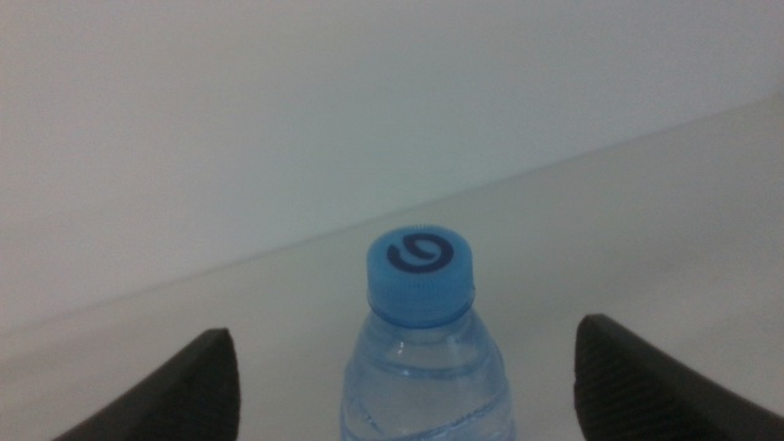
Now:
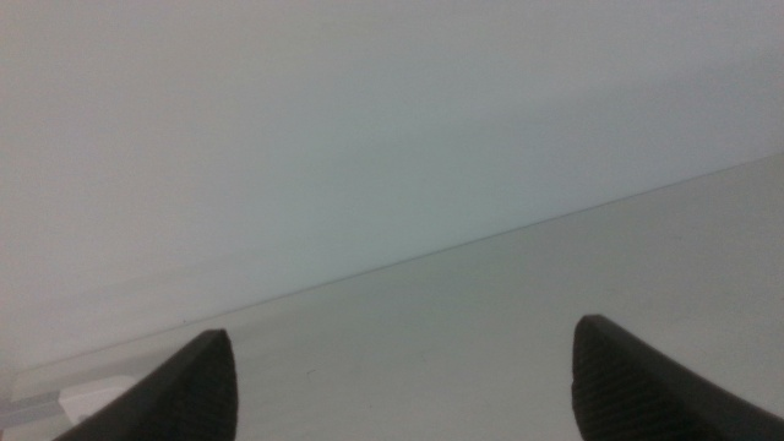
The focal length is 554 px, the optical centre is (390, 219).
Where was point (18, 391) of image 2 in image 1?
out of view
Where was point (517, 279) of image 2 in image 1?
[484, 250]
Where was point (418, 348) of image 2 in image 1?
[343, 347]
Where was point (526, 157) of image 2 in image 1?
[485, 87]
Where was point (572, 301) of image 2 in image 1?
[566, 271]
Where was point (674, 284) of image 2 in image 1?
[700, 242]
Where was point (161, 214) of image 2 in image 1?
out of view
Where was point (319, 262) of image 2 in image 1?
[191, 234]
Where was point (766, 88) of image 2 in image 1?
[757, 25]
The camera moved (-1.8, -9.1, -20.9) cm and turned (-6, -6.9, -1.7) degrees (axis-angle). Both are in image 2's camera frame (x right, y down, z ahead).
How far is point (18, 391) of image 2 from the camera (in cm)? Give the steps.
Same point in image 1: out of view, so can't triangulate
Depth by eye ≈ 60.0 cm
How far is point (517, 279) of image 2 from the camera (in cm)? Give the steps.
Same point in image 1: (484, 250)
Lens distortion: small
Without the rotation = (484, 250) rotated by (6, 6.9, 1.7) degrees = (554, 196)
Disparity in y = 196 − 279 = -83 px
Pixels from centre = 196 − 219 = -23 px
Depth = (focal length × move down − pixels from centre × move ahead) ÷ disparity = (554 × (-9.1) − (-23) × (-20.9)) ÷ (-83) = (-5041.4 − 480.7) ÷ (-83) = -5522.1 ÷ (-83) = 66.5 cm
